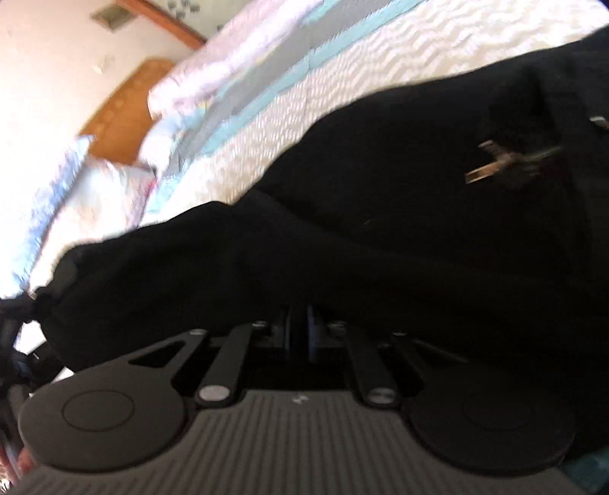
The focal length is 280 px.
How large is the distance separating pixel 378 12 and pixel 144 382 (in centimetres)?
46.8

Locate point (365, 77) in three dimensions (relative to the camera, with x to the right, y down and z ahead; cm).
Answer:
(6.8, -16.8, 24.4)

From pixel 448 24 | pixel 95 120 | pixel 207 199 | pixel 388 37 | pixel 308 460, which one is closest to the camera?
pixel 308 460

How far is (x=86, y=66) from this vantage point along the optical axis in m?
1.124

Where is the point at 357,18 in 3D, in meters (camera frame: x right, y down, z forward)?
(0.095, -0.355, 0.334)

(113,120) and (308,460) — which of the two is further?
(113,120)

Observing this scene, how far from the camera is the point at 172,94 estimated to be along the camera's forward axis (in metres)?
1.021

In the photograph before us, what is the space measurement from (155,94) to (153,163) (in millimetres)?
385

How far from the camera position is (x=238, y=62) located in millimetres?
834

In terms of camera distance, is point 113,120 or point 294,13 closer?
point 294,13

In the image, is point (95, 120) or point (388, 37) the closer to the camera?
point (388, 37)

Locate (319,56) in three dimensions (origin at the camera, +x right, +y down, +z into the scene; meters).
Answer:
(0.034, -0.285, 0.360)

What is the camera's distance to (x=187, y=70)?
980 millimetres

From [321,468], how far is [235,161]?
39.5 centimetres

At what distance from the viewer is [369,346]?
7.9 centimetres

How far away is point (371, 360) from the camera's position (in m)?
0.070

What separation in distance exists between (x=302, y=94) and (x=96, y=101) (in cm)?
153.7

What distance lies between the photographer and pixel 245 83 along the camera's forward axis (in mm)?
598

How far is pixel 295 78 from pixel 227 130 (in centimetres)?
18.3

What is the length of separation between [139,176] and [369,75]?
92.0cm

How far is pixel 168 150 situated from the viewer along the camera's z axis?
35.95 inches

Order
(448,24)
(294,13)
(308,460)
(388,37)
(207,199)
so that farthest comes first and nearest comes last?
1. (294,13)
2. (207,199)
3. (388,37)
4. (448,24)
5. (308,460)

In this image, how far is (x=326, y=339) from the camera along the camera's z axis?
9.1 cm
